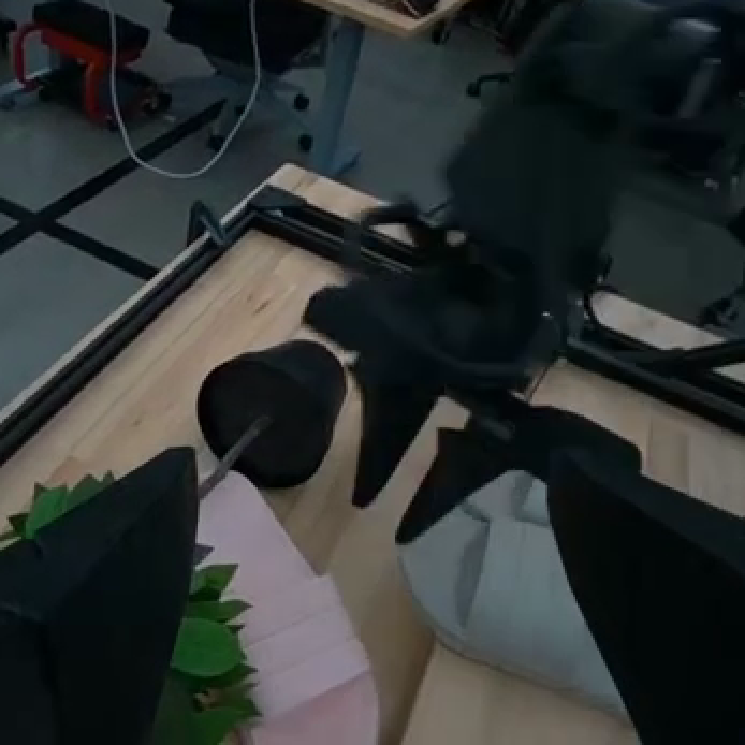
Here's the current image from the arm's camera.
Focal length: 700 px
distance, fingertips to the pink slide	392 mm
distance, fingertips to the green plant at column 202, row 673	267 mm
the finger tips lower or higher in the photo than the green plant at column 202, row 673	higher
